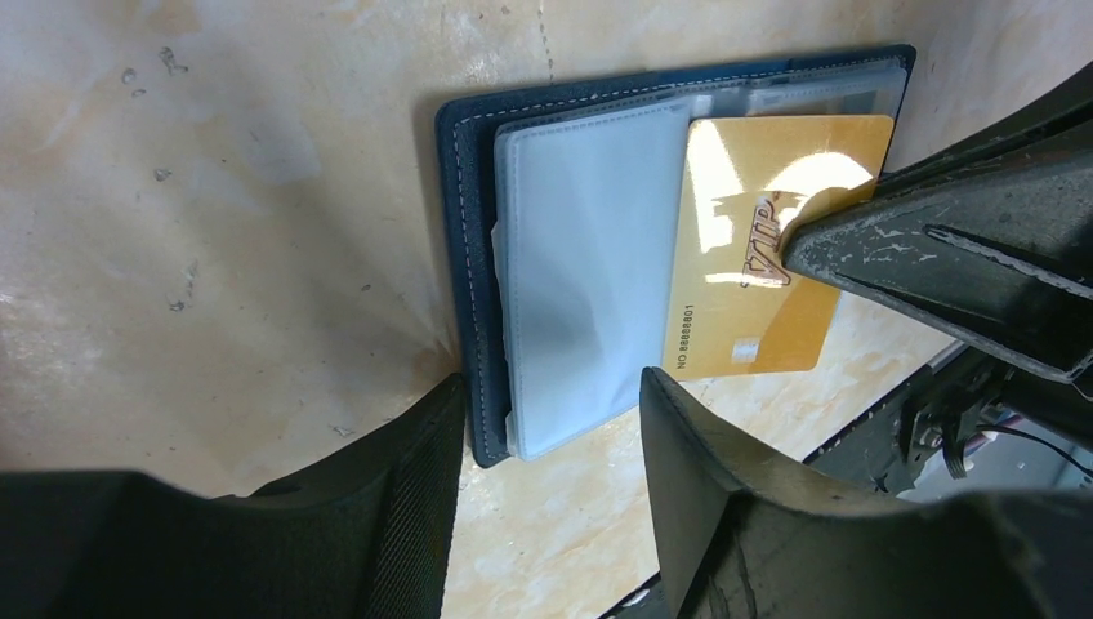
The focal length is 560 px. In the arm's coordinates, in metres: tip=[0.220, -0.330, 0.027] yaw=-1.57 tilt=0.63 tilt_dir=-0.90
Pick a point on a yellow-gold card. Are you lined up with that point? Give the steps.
Yellow-gold card: pixel (780, 168)
Spot straight below the gripper: (548, 374)
Error right in the picture ≈ 0.066 m
Error up in the picture ≈ 0.051 m
Picture right, in the arm's axes = (cos(yaw), sin(yaw)) = (cos(-1.57), sin(-1.57)) = (0.001, -1.000)
Picture up, in the arm's axes = (-sin(yaw), cos(yaw)) = (1.000, 0.001)
Move = error right × picture right + error up × picture up = 0.066 × (0.001, -1.000) + 0.051 × (1.000, 0.001) = (0.051, -0.066) m
Goal = tip + move = (0.220, -0.330) + (0.051, -0.066) = (0.271, -0.396) m
Length of the move = √(0.051² + (-0.066)²) = 0.083 m
Lined up (within 0.02 m)? 0.083 ≥ 0.02, so no
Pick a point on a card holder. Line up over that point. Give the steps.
Card holder: pixel (472, 116)
Spot straight below the gripper: (548, 374)
Error right in the picture ≈ -0.015 m
Error up in the picture ≈ 0.068 m
Picture right, in the arm's axes = (cos(yaw), sin(yaw)) = (cos(-1.57), sin(-1.57)) = (0.001, -1.000)
Picture up, in the arm's axes = (-sin(yaw), cos(yaw)) = (1.000, 0.001)
Move = error right × picture right + error up × picture up = -0.015 × (0.001, -1.000) + 0.068 × (1.000, 0.001) = (0.068, 0.015) m
Goal = tip + move = (0.220, -0.330) + (0.068, 0.015) = (0.288, -0.315) m
Length of the move = √(0.068² + 0.015²) = 0.070 m
Lined up before the move (within 0.02 m)? 0.070 ≥ 0.02, so no
